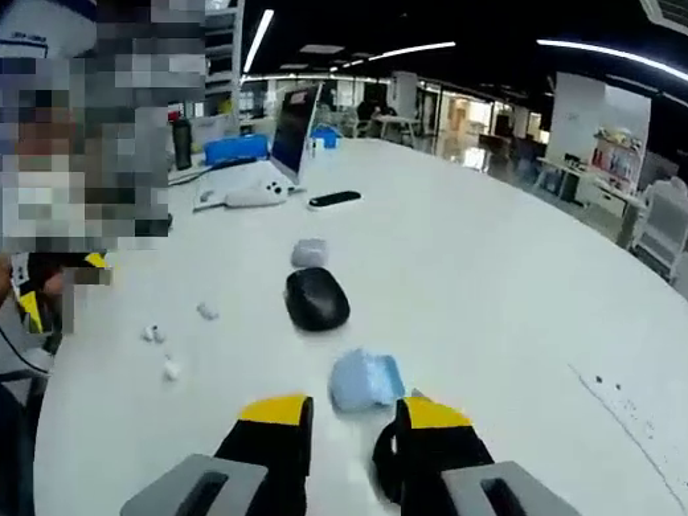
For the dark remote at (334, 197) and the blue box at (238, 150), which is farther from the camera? the blue box
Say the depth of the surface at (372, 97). 574.9 centimetres
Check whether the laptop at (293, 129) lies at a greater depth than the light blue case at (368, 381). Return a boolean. true
